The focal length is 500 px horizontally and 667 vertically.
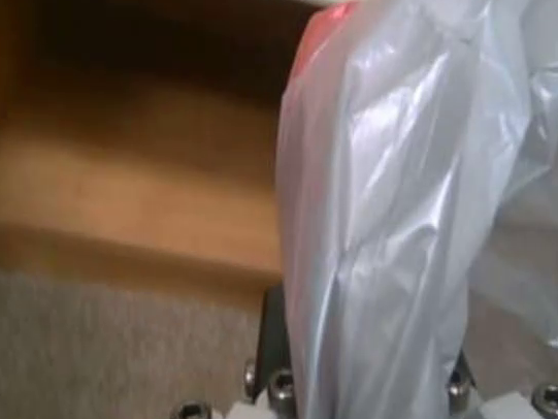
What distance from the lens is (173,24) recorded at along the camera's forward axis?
671 millimetres

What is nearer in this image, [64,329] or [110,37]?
[64,329]

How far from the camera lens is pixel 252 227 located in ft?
1.681

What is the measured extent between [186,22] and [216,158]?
0.197 m

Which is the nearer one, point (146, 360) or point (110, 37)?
point (146, 360)

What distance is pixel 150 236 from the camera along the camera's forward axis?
48.1 centimetres

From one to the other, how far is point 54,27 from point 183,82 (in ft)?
0.525

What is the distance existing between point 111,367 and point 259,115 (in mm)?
272

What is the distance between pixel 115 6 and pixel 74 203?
26.3 centimetres

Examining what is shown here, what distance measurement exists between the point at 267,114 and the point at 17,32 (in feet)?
0.888

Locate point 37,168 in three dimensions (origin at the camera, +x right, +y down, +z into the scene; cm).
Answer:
(-23.0, -2.9, 49.5)

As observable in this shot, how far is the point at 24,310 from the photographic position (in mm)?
483

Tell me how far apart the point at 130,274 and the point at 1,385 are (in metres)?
0.129

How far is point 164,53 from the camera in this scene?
2.074 feet

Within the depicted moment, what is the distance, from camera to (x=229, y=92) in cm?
61.9

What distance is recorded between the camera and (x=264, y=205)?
0.531 metres

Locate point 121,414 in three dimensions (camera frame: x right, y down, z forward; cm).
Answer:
(-13.8, 13.6, 44.8)

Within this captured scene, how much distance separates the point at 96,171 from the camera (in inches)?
20.04

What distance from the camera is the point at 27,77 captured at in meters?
0.555

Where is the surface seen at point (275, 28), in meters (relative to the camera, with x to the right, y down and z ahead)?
(-0.002, -0.179, 0.673)
